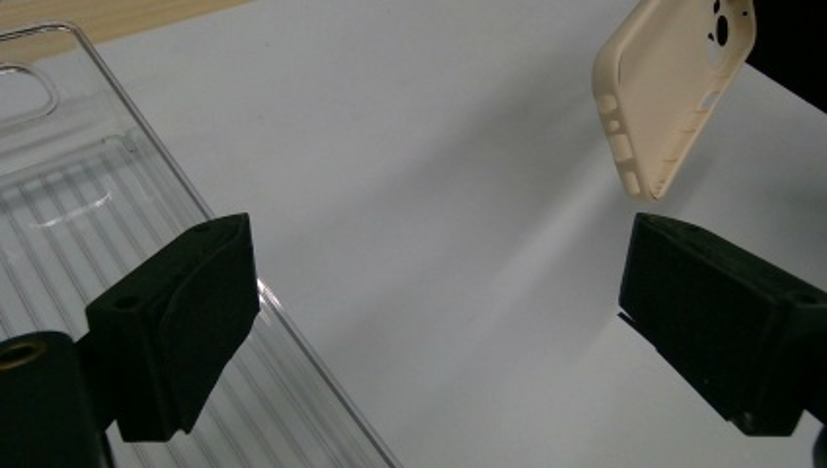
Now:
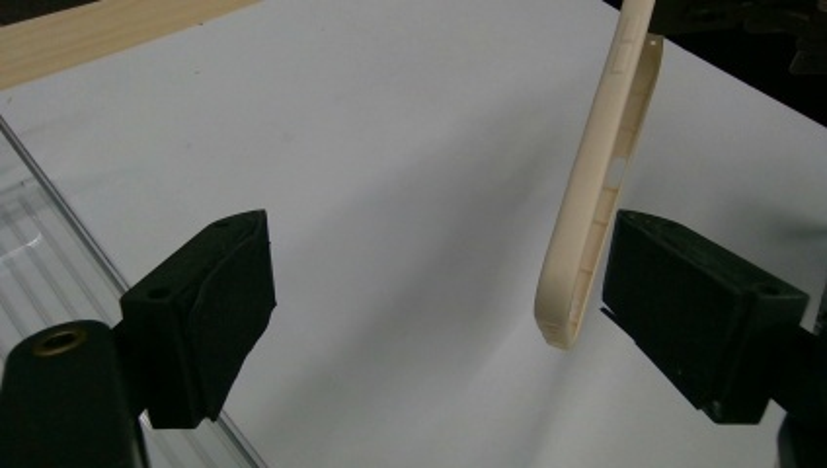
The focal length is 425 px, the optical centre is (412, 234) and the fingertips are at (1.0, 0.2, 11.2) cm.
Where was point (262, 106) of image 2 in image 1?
[328, 83]
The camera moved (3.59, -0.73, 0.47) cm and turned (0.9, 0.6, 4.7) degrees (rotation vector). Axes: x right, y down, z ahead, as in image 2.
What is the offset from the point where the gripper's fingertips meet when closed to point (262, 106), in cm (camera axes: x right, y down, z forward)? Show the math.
In image 1: (328, 83)
Lens distortion: small
With the camera's turn undone = (328, 83) rotated by (-0.9, -0.6, -4.7) degrees = (312, 98)
Shift in x = 312 - 262 = 50 px
Pixels from centre = 312 - 412 = -100 px
Depth = (focal length * move right - pixels from centre * move ahead) / shift = (425 * 3.59 - (-100) * 0.47) / 50 = (1525.75 - (-47)) / 50 = 1572.75 / 50 = 31.5 cm
Right of the camera: about -11.3 cm
Down from the camera: about -9.6 cm
Offset = (right, down, depth) - fingertips = (-11.3, -9.6, 31.5) - (1.0, 0.2, 11.2) = (-12.3, -9.8, 20.3) cm
If I closed now, would that point be between the fingertips? no
